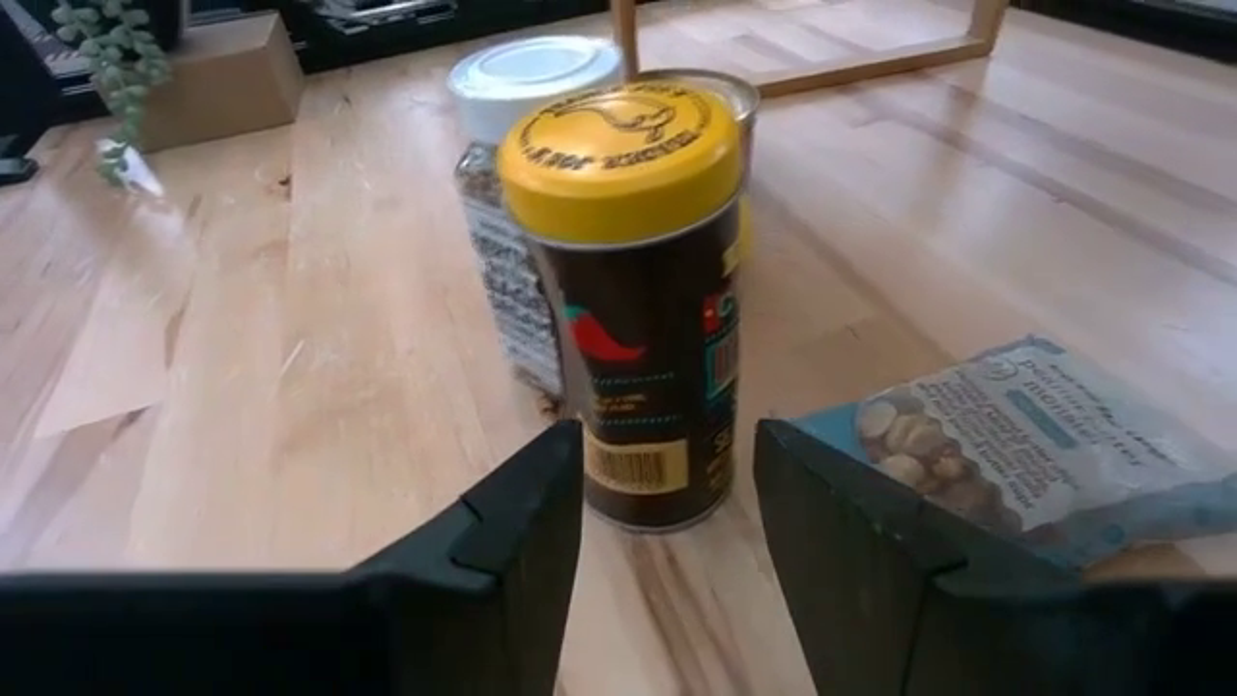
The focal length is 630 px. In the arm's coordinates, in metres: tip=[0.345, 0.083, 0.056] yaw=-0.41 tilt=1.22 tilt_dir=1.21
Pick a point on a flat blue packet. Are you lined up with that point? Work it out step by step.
Flat blue packet: pixel (1023, 449)
Spot straight below the gripper: (695, 632)
Error right in the picture ≈ 0.086 m
Error up in the picture ≈ 0.031 m
Picture right, in the arm's axes = (cos(yaw), sin(yaw)) = (cos(-0.41), sin(-0.41)) = (0.917, -0.399)
Picture up, in the arm's axes = (-sin(yaw), cos(yaw)) = (0.399, 0.917)
Move = error right × picture right + error up × picture up = 0.086 × (0.917, -0.399) + 0.031 × (0.399, 0.917) = (0.091, -0.006) m
Goal = tip + move = (0.345, 0.083) + (0.091, -0.006) = (0.436, 0.077) m
Distance to move = √(0.091² + (-0.006)²) = 0.091 m
Lined up (within 0.02 m)? 0.091 ≥ 0.02, so no
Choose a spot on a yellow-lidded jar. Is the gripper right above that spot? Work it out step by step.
Yellow-lidded jar: pixel (634, 290)
Spot straight below the gripper: (695, 632)
Error right in the picture ≈ -0.005 m
Error up in the picture ≈ 0.028 m
Picture right, in the arm's axes = (cos(yaw), sin(yaw)) = (cos(-0.41), sin(-0.41)) = (0.917, -0.399)
Picture up, in the arm's axes = (-sin(yaw), cos(yaw)) = (0.399, 0.917)
Move = error right × picture right + error up × picture up = -0.005 × (0.917, -0.399) + 0.028 × (0.399, 0.917) = (0.007, 0.028) m
Goal = tip + move = (0.345, 0.083) + (0.007, 0.028) = (0.352, 0.111) m
Distance to move = √(0.007² + 0.028²) = 0.029 m
Lined up (within 0.02 m)? 0.029 ≥ 0.02, so no
